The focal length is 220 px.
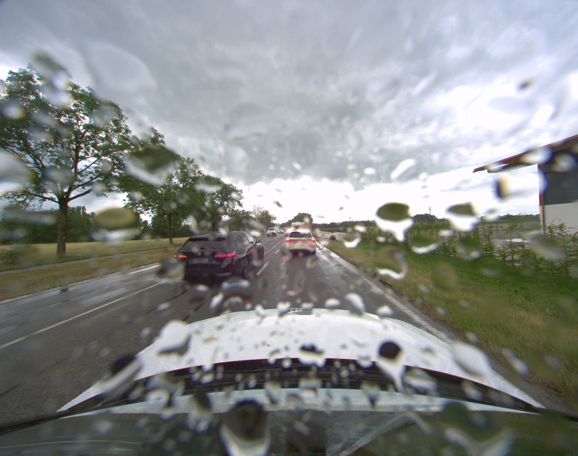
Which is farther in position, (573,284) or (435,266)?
(435,266)

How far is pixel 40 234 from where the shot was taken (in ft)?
251

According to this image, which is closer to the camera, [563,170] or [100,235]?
[563,170]

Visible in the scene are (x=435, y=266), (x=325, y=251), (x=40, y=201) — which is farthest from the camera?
(x=40, y=201)

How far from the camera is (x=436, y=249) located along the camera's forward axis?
11632 millimetres

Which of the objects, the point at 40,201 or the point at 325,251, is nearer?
the point at 325,251

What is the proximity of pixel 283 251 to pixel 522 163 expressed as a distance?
24.7 m

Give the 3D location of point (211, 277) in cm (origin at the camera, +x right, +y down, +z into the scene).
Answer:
(-187, 116, 494)

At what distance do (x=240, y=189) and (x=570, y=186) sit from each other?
42207 millimetres

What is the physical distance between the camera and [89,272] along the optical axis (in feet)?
33.1

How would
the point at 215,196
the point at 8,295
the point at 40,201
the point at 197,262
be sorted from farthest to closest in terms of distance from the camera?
the point at 215,196 → the point at 40,201 → the point at 8,295 → the point at 197,262

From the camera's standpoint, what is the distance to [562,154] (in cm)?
1898

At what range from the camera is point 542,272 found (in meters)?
6.52

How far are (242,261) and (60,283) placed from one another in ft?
24.2

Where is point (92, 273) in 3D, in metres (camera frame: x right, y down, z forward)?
(-8.97, 2.08, 9.69)

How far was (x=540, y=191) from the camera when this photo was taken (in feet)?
68.5

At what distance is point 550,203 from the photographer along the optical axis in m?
20.0

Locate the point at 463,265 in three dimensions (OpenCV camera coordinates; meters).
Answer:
(6.92, 1.55, 8.81)

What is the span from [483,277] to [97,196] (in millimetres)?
20854

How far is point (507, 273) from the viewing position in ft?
23.0

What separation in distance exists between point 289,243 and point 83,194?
16827 mm

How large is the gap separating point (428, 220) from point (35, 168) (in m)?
27.0

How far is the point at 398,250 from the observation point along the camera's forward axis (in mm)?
14350
